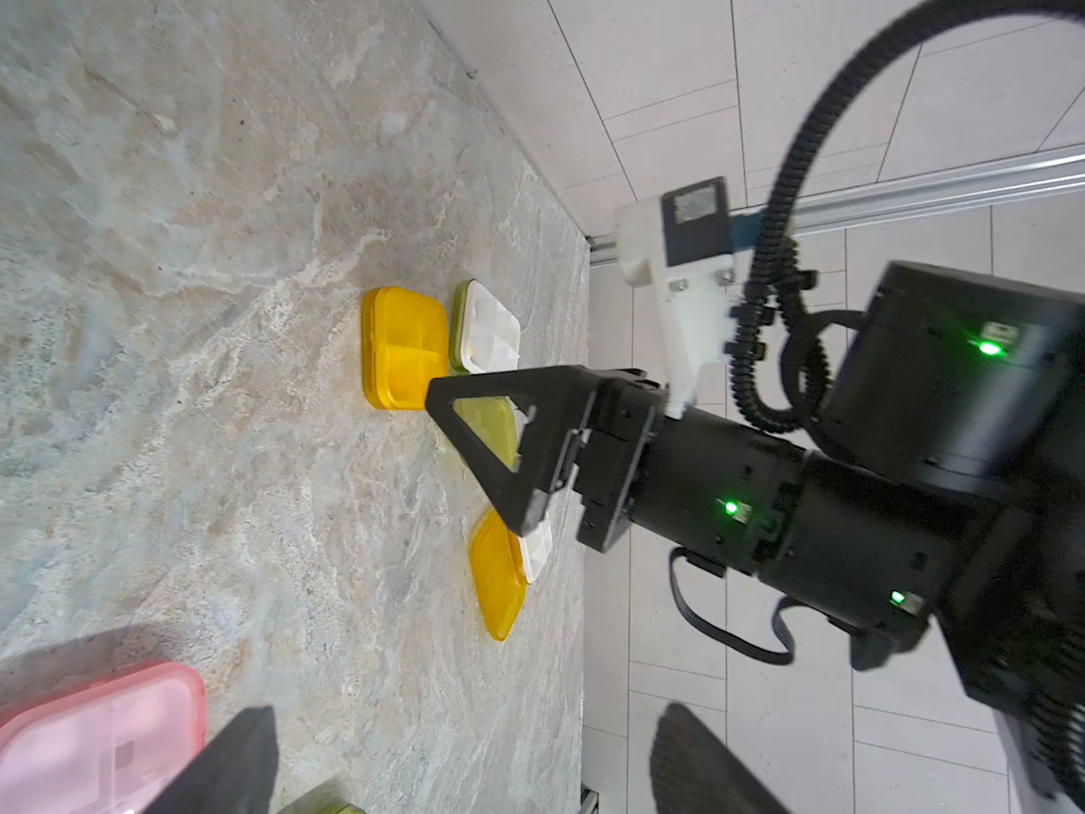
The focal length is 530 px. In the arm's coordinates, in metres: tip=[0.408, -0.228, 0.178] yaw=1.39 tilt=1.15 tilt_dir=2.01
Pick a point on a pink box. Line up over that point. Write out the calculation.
Pink box: at (79, 771)
Going straight down, the gripper lands at: (34, 614)
Gap right in the image ≈ 0.016 m
Gap up in the image ≈ -0.052 m
Image right, in the arm's axes = (cos(yaw), sin(yaw)) = (cos(1.39), sin(1.39)) = (0.180, 0.984)
Image up, in the arm's axes = (-sin(yaw), cos(yaw)) = (-0.984, 0.180)
Move = gap right × image right + gap up × image up = 0.016 × (0.180, 0.984) + (-0.052) × (-0.984, 0.180) = (0.054, 0.006) m
Goal = tip + move = (0.408, -0.228) + (0.054, 0.006) = (0.462, -0.222) m
Distance to move = √(0.054² + 0.006²) = 0.054 m
Already lined up (within 0.02 m)? 0.054 ≥ 0.02, so no
